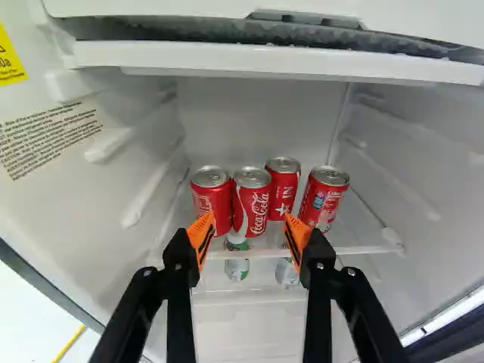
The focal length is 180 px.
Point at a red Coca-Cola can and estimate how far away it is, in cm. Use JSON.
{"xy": [210, 184], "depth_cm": 24.9}
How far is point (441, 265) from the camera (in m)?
0.23
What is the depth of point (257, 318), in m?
0.51
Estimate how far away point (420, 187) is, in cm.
25.8
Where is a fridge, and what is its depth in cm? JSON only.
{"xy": [126, 94], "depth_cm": 20.5}
